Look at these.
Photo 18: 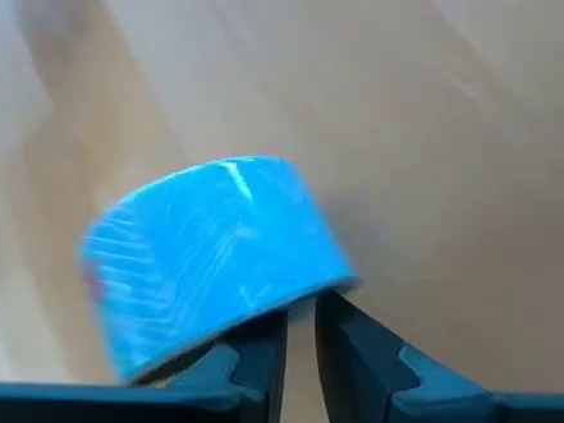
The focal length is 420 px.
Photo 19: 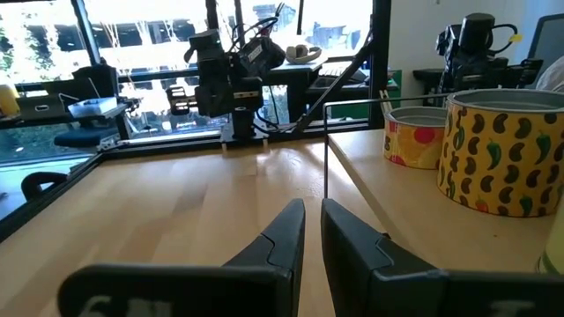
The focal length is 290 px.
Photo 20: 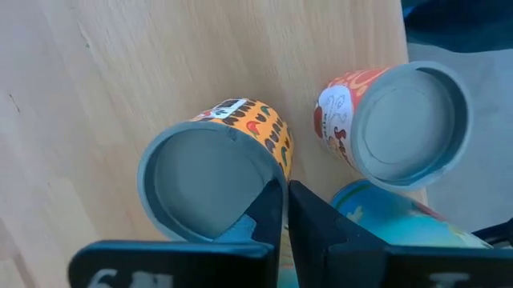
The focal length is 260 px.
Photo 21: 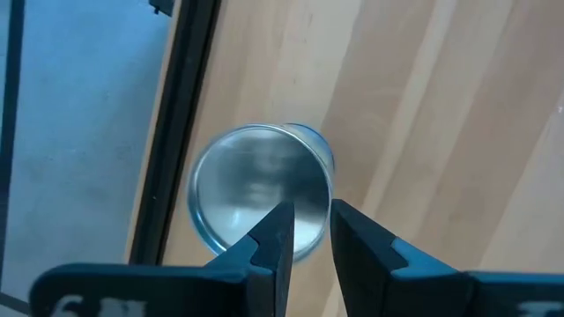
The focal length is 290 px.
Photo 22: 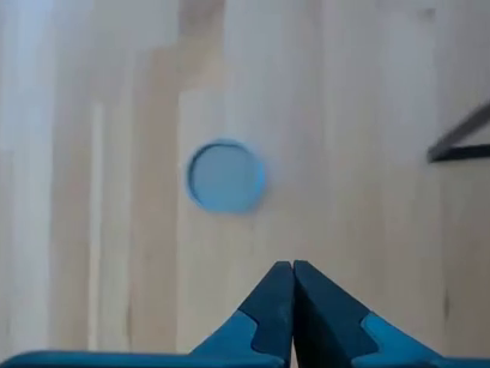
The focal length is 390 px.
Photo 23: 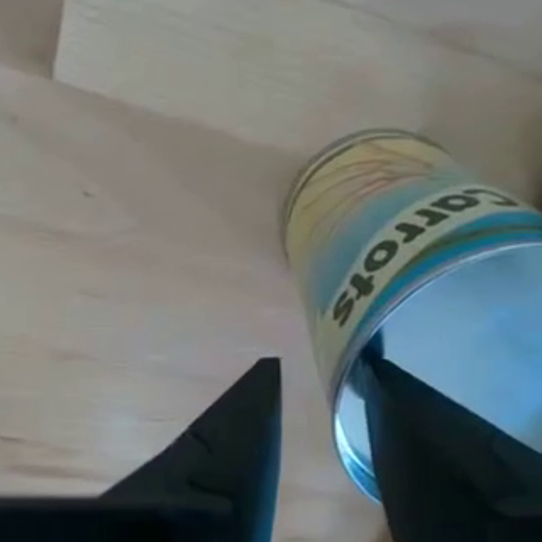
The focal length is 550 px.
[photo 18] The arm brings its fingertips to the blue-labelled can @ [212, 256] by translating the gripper 20mm to the left, 21mm up and 16mm back.
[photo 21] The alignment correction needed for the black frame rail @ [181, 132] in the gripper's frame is 91mm to the left and 1mm up.
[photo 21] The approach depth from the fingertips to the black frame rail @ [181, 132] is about 120mm.
